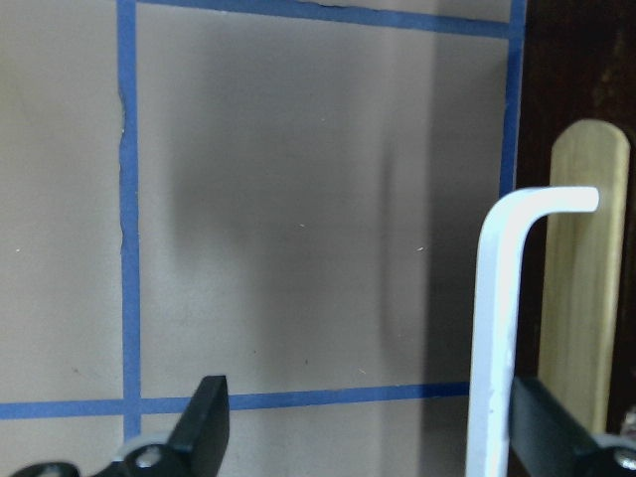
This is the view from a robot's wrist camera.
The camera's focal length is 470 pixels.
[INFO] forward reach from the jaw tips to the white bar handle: 2.4 centimeters
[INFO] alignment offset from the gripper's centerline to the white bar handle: 5.6 centimeters to the right, 4.1 centimeters up
